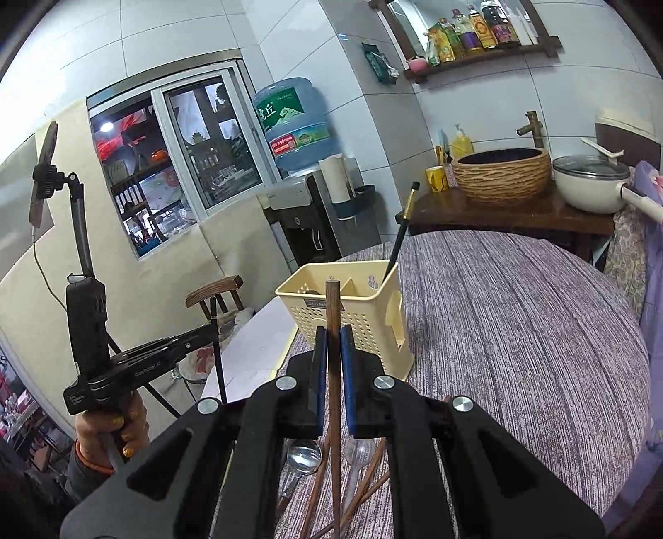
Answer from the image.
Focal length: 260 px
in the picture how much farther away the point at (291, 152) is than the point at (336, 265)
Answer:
574 mm
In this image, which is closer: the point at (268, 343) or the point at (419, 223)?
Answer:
the point at (268, 343)
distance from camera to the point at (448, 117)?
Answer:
931 mm
